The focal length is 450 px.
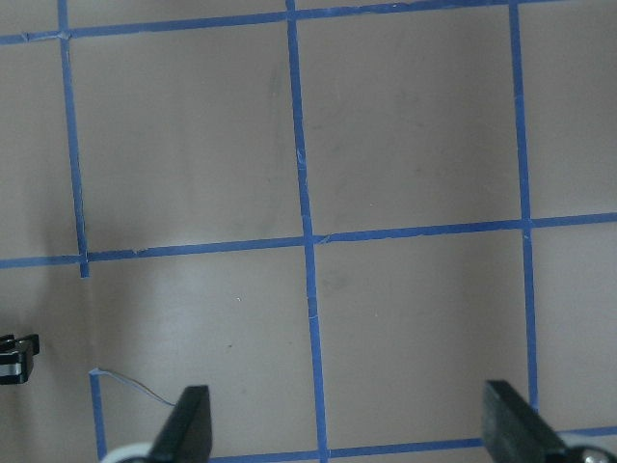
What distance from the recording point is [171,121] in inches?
18.94

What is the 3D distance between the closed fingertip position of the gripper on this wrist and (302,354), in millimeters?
345

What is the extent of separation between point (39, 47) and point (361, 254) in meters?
0.410

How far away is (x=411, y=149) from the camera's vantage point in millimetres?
484

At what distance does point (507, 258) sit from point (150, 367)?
410mm

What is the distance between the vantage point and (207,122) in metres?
0.481

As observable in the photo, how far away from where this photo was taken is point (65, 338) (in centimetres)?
49.3

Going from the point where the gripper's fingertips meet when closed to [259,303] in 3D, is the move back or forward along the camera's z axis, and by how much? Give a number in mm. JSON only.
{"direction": "forward", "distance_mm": 332}

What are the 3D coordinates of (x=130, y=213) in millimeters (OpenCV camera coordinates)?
(-195, -19, 486)

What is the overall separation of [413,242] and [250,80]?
24.7 cm

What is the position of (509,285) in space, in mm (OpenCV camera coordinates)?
(218, 60, 492)

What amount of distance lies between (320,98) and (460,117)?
5.97 inches

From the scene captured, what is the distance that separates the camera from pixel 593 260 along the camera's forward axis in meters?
0.491

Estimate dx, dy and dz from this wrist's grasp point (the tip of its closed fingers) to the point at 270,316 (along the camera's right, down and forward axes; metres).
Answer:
(-0.056, 0.036, 0.333)

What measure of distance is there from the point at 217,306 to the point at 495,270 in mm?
307

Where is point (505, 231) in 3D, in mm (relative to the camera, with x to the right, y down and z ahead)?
(213, -1, 489)

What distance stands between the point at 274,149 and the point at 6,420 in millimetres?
425

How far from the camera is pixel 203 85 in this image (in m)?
0.479

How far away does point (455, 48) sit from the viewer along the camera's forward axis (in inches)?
18.82

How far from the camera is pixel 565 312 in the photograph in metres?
0.494

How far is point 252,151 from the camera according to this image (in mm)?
483

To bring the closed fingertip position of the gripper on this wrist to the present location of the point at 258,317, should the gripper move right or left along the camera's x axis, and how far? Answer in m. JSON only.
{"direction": "left", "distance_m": 0.069}
